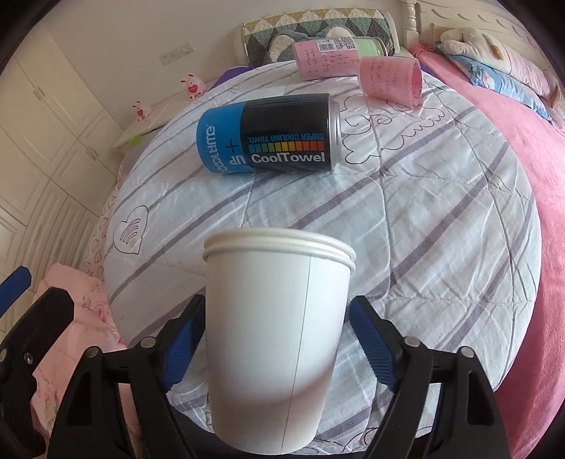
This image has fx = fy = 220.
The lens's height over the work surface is 0.131 m.
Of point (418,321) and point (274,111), point (274,111) is higher.
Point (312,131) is 0.044 m above the work surface.
